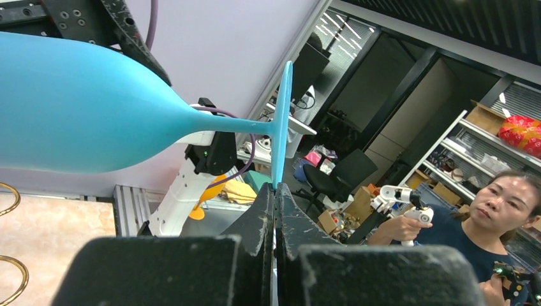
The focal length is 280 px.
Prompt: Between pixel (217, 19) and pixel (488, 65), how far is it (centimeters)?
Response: 407.0

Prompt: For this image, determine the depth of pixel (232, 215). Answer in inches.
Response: 3.7

